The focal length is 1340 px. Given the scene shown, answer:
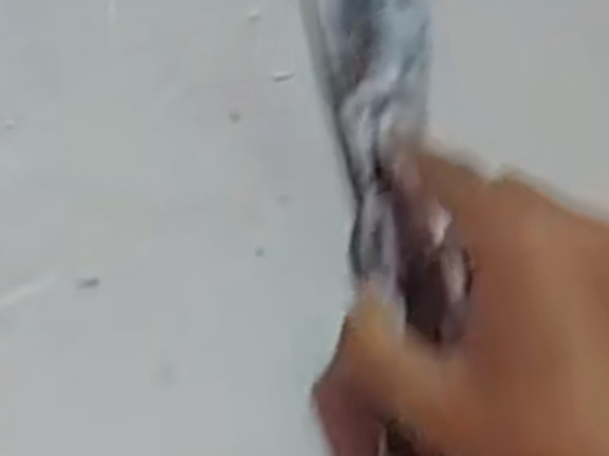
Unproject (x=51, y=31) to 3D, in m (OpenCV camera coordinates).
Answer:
(-0.075, -0.058, 0.394)

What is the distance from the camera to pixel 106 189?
0.39 m

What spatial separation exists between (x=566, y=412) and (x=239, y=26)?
6.33 inches

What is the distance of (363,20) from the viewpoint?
0.44 metres

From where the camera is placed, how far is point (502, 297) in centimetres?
36.2

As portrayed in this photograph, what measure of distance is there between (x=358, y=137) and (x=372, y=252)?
0.04 m

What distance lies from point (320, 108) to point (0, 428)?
14.3cm

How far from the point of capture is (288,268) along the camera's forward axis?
416 mm

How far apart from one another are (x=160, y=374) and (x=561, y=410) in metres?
0.12

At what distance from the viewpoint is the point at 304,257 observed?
41.9 cm

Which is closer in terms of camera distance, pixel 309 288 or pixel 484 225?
pixel 484 225

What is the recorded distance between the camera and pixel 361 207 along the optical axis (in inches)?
16.69

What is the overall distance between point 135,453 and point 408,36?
16.7 cm

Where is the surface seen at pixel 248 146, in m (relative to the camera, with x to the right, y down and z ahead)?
(-0.017, -0.026, 0.419)

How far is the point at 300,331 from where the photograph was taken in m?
0.41

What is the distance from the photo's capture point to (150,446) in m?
0.38

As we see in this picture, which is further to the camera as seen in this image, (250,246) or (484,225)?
(250,246)

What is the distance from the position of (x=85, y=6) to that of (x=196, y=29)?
0.04 m

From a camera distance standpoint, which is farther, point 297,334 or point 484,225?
point 297,334

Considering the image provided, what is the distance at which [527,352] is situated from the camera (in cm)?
35.4

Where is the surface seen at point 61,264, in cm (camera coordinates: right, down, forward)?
(-6.9, 1.0, 38.3)
